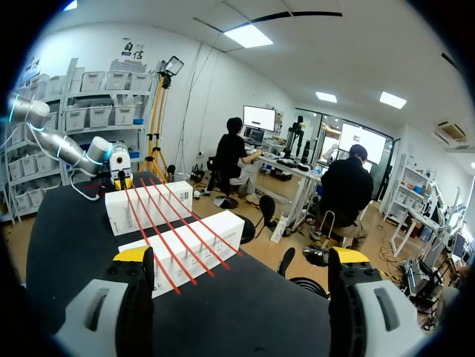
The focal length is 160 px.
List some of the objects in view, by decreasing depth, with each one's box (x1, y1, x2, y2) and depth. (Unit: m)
- computer monitor: [243, 106, 276, 132], 2.376 m
- white storage bin: [114, 106, 135, 126], 1.284 m
- white storage bin: [130, 73, 153, 91], 1.278 m
- black chair: [277, 248, 329, 299], 0.700 m
- white rectangular box: [119, 210, 244, 298], 0.331 m
- white rectangular box: [105, 181, 192, 236], 0.325 m

